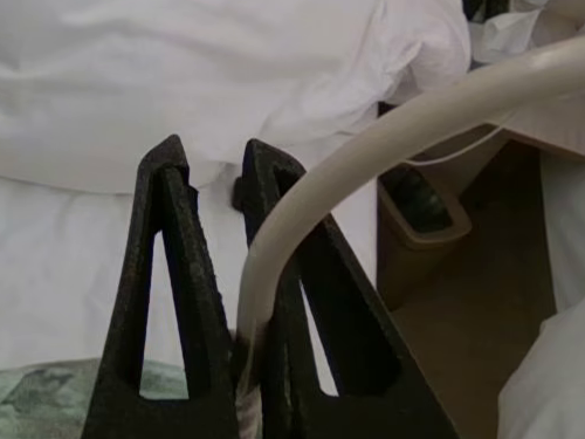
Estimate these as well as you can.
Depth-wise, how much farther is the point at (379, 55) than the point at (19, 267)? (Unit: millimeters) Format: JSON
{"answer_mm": 162}
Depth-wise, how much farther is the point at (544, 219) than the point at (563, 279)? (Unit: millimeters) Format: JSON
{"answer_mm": 240}
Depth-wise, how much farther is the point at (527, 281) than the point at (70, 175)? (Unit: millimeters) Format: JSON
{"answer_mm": 872}
